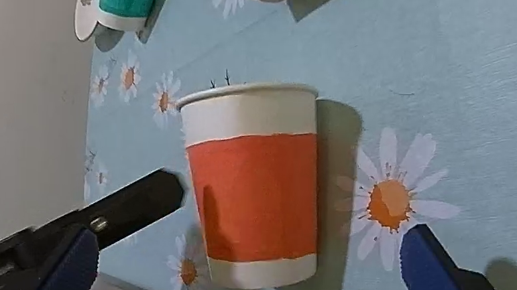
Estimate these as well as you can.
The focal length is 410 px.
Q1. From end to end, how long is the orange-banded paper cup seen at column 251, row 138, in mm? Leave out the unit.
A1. 94

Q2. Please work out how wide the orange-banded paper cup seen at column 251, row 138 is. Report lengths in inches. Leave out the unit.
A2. 2.3

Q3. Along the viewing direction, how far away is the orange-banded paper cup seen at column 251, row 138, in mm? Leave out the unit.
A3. 178

